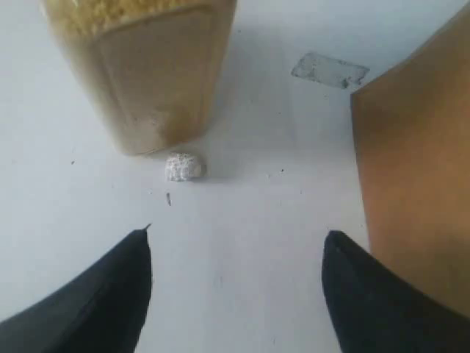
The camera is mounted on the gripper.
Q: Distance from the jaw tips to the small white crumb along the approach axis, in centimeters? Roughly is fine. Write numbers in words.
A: Nine centimetres
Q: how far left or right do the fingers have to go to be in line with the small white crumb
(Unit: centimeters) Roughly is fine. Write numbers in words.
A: Left by three centimetres
